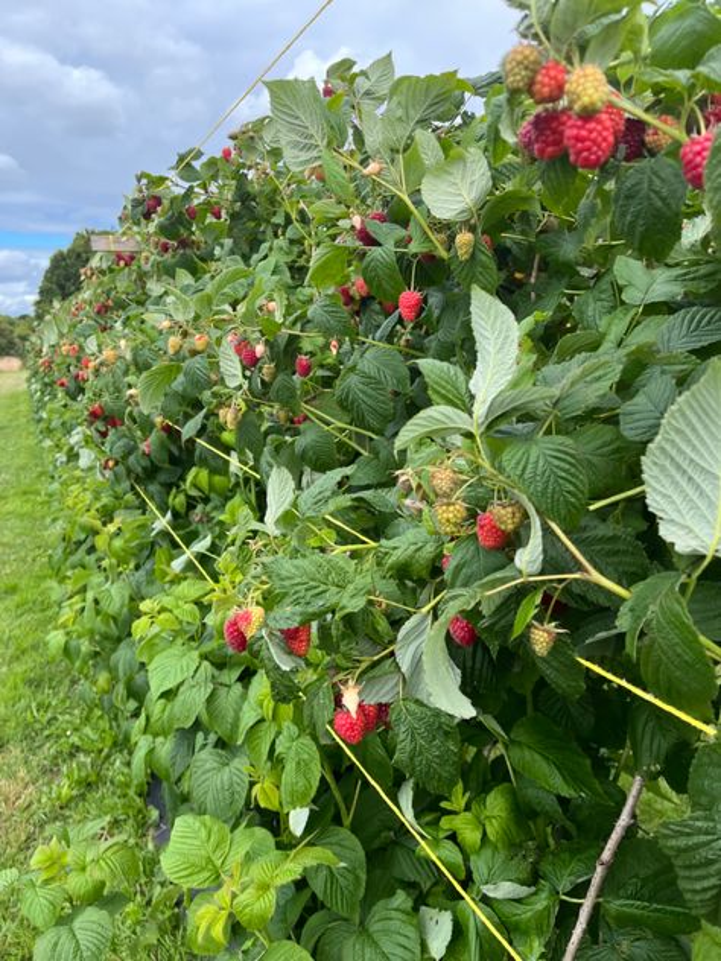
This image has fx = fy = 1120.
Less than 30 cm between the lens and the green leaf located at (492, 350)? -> No.
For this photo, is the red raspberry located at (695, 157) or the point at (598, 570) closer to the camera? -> The red raspberry located at (695, 157).
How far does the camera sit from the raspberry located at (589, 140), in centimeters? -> 50.3 cm.
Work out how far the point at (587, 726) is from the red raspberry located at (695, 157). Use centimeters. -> 38.0 cm.
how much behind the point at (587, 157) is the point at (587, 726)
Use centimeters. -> 22.2 cm.
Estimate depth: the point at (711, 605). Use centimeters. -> 54.2 cm.
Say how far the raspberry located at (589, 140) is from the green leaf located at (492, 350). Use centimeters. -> 11.3 cm.
